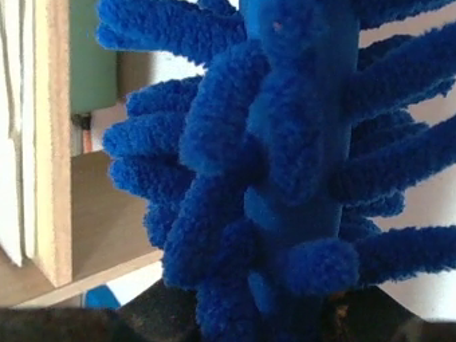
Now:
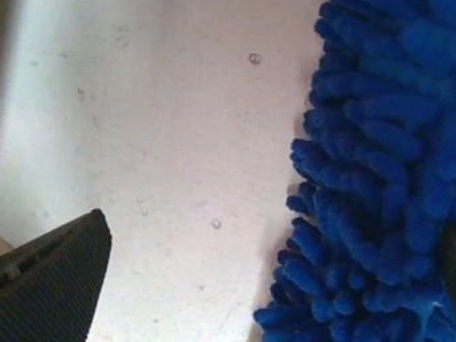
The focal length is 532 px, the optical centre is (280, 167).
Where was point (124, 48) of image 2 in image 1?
hidden
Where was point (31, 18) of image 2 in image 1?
hidden
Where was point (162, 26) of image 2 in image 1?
hidden
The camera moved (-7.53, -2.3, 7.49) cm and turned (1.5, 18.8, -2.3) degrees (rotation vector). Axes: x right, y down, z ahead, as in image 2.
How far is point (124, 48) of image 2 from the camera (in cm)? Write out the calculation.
In image 1: hidden, so can't triangulate
Depth by eye ≈ 24.8 cm
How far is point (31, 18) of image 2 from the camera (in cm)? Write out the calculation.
In image 1: hidden, so can't triangulate
Depth by eye ≈ 27.0 cm
